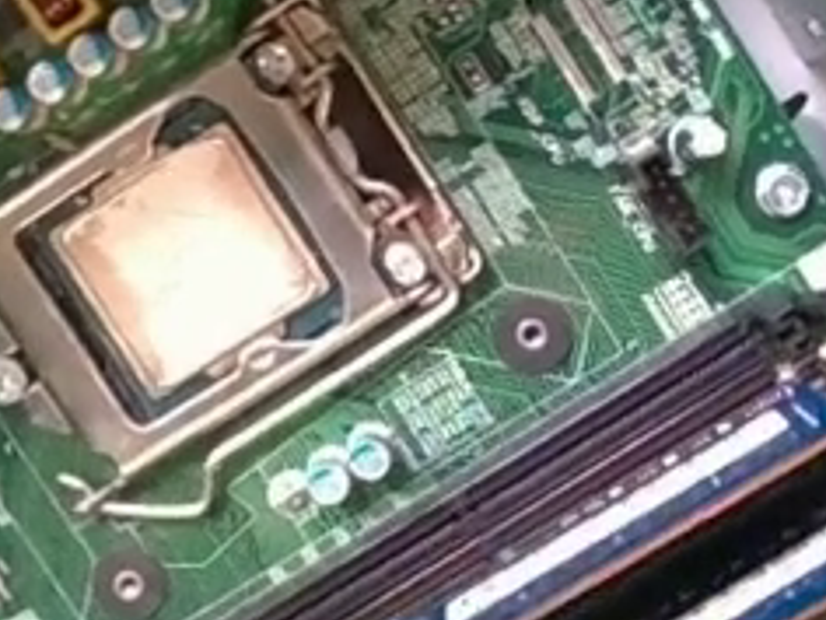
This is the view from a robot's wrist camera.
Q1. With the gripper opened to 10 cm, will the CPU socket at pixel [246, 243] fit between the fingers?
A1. yes

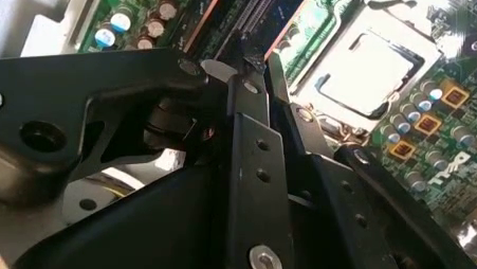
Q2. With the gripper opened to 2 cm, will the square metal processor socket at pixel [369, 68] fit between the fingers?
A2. no

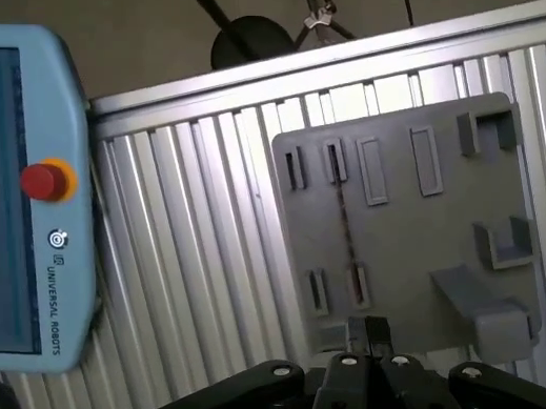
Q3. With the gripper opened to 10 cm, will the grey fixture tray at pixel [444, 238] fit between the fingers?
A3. no

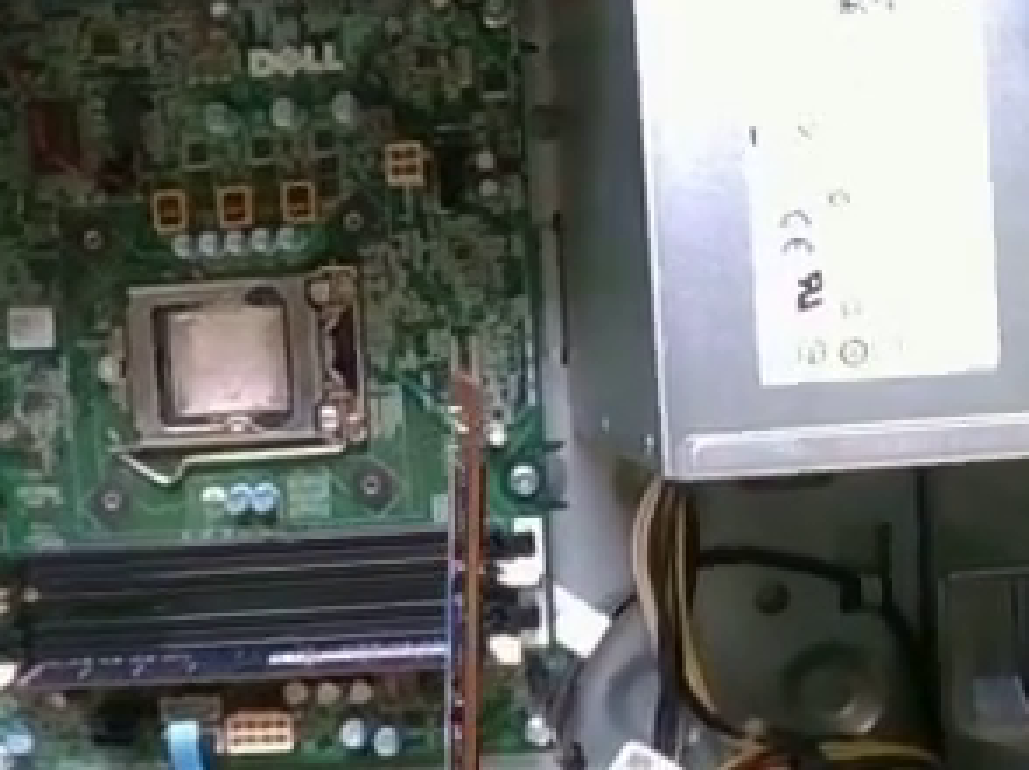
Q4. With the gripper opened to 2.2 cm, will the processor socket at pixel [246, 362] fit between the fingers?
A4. no

